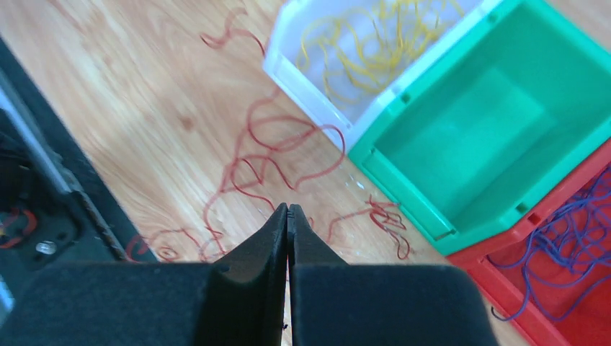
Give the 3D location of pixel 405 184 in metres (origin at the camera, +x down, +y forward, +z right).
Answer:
(0.011, 0.258, 0.085)

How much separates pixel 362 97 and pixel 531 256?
21.2 cm

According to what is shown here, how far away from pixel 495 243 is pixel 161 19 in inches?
16.07

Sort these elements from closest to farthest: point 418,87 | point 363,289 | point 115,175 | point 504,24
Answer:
point 363,289, point 418,87, point 504,24, point 115,175

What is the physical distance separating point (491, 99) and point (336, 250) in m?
0.210

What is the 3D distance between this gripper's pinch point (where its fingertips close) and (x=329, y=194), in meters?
0.165

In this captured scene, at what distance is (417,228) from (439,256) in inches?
1.79

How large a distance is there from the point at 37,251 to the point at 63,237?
1.31 inches

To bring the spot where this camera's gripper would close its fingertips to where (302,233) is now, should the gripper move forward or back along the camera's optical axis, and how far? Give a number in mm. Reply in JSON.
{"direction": "back", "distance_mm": 46}

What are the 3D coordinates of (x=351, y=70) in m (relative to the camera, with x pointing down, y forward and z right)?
(-0.104, 0.319, 0.051)

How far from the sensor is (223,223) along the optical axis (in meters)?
0.322

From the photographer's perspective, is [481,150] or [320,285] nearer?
[320,285]

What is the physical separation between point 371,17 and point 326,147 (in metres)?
0.144

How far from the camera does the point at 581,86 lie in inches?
9.54

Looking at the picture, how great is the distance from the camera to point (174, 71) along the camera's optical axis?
1.152 feet

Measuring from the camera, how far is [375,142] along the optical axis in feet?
0.850

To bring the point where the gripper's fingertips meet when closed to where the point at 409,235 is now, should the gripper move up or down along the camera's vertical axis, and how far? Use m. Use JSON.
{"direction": "down", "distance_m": 0.042}

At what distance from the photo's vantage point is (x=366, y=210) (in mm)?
304

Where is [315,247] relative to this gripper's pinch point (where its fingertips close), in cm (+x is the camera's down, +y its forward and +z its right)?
(0.3, -5.8, 1.0)

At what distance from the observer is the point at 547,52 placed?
243 mm

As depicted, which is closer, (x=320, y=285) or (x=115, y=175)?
(x=320, y=285)

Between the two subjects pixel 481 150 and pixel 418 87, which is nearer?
pixel 418 87

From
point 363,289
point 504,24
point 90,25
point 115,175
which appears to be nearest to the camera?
point 363,289

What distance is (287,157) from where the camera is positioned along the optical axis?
12.65 inches

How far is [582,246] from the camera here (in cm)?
26.0

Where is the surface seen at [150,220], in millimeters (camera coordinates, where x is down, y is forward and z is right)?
(53, 333, -164)

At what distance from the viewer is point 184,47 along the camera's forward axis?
353 millimetres
